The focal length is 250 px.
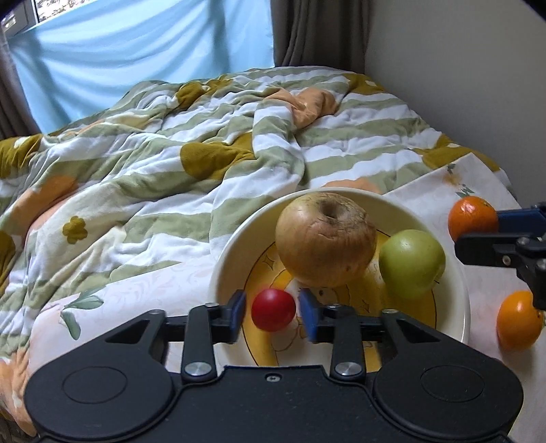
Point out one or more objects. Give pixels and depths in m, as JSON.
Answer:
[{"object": "cream bowl", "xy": [235, 248], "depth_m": 0.187}, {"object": "green apple", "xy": [411, 262], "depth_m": 0.155}, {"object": "floral cloth", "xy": [440, 191], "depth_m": 0.266}, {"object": "small red fruit", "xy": [273, 309], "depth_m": 0.162}, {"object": "big wrinkled brown apple", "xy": [326, 238], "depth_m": 0.148}, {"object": "wall", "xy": [461, 85], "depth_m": 0.563}]

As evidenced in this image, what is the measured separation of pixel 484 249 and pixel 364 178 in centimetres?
40.3

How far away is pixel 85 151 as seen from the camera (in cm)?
52.7

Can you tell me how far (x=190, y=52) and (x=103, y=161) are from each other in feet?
2.532

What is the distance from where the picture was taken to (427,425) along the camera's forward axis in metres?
0.035

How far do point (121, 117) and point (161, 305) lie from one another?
0.746 m

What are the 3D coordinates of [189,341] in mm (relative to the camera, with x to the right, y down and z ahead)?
(-27, 34, 75)

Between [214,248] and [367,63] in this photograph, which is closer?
[214,248]

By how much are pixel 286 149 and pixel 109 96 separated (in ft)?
3.484

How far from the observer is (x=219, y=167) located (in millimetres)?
523

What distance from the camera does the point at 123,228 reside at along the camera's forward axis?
0.474m

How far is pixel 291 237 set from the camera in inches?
6.25

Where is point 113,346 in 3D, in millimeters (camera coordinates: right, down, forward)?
(-51, 34, 64)

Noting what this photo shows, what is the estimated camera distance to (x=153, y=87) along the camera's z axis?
0.797m

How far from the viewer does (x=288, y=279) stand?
0.652 feet

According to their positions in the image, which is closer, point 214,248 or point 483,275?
point 483,275

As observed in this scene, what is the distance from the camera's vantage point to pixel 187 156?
510 mm

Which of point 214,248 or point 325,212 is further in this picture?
point 214,248
